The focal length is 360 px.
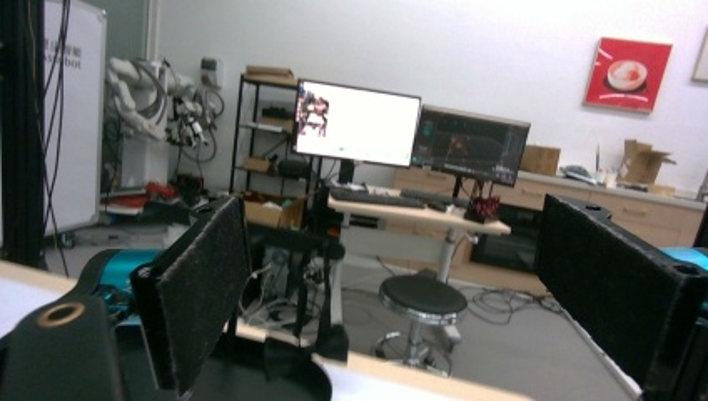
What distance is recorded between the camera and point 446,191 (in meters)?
2.53

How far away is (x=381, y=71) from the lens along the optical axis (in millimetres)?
2971

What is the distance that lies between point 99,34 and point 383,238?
198.6cm

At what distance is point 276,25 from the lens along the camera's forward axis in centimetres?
311.5

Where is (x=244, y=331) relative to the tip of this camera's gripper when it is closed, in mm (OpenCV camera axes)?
(-168, 185, 413)

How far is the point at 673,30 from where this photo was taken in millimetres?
2572

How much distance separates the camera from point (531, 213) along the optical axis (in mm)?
2482

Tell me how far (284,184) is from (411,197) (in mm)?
1745

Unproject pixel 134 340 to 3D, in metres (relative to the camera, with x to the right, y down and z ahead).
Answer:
(-0.277, 0.177, 0.454)

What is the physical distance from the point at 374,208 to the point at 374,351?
589 millimetres

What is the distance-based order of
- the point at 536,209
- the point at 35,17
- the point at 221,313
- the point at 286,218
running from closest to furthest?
the point at 221,313, the point at 35,17, the point at 536,209, the point at 286,218

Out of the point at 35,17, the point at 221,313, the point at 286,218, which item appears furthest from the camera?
the point at 286,218

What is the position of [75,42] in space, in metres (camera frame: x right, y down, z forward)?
(-1.498, -0.847, 1.941)

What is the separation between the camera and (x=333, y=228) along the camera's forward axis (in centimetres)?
289.2

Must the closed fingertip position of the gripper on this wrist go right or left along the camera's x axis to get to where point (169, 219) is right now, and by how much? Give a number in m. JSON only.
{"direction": "left", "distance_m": 0.220}

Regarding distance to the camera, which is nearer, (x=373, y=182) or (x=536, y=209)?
(x=536, y=209)

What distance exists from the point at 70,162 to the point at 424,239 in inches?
81.12

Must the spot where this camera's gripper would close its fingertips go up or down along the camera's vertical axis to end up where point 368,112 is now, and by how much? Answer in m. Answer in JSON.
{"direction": "up", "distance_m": 0.432}

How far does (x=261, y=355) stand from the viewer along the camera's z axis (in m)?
0.46

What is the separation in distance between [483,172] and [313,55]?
1.94 meters

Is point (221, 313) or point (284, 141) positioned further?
point (284, 141)

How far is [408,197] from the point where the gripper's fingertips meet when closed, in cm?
173.7

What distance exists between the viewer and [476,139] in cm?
181.3

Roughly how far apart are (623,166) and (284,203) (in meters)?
2.55

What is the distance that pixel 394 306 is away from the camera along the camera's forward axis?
1.21 metres

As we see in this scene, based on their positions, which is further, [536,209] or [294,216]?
[294,216]

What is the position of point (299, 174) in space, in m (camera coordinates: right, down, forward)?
(-0.465, -0.216, 3.117)
